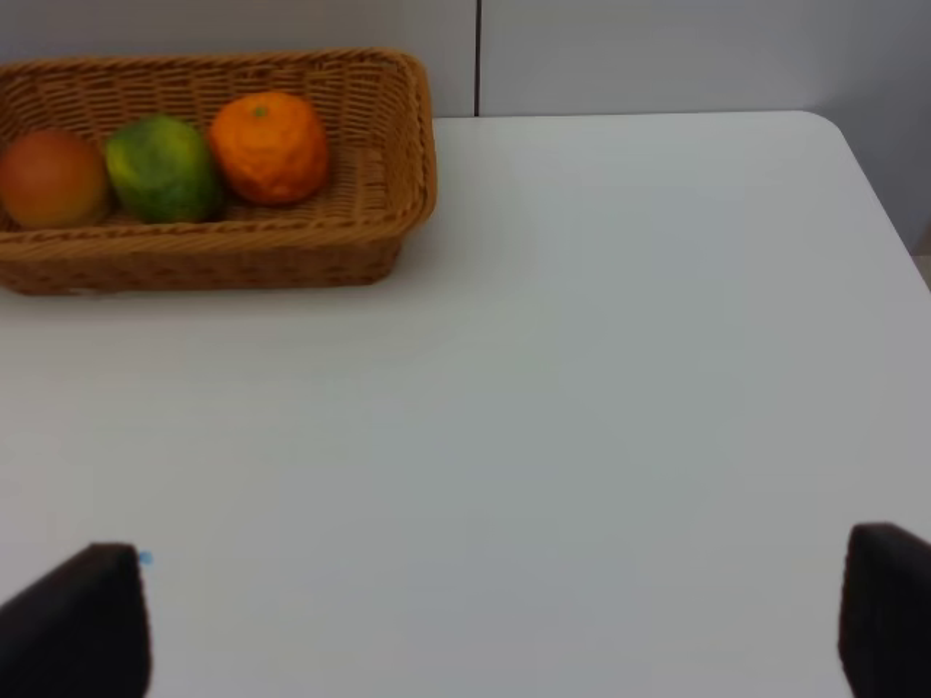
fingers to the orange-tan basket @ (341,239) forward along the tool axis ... 36.4 centimeters
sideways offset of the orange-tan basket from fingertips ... 6.0 centimeters to the left
